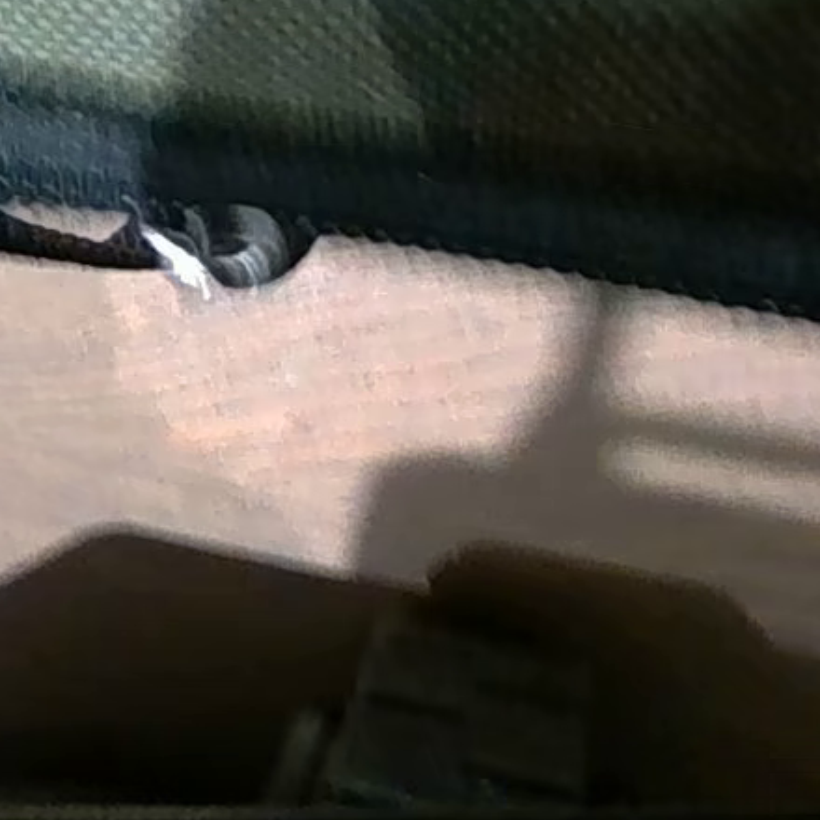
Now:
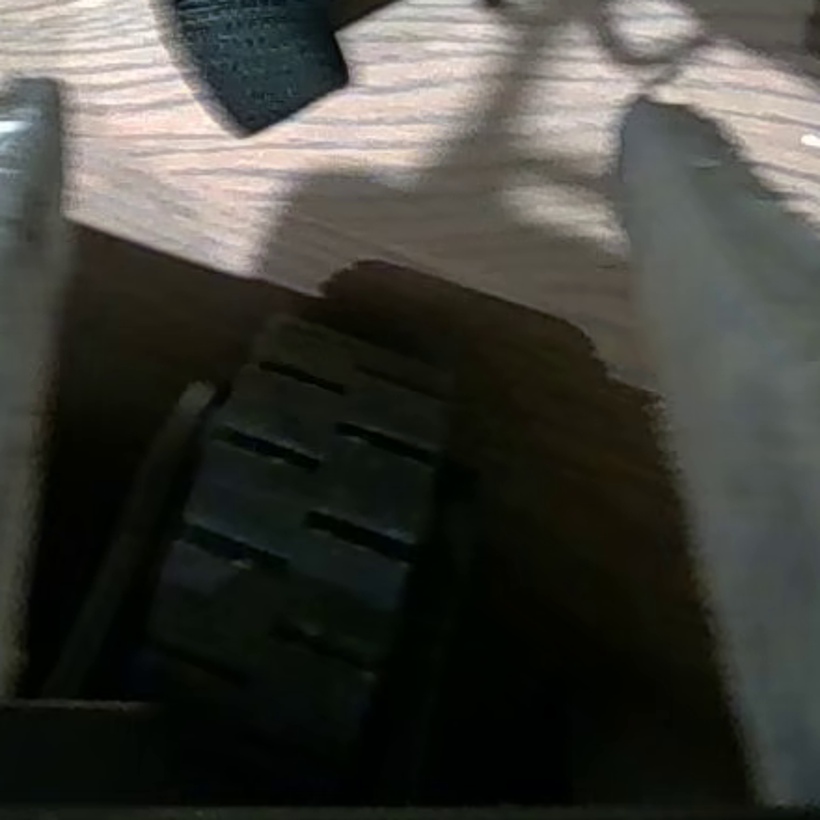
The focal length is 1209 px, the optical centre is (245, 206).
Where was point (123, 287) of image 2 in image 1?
[210, 599]
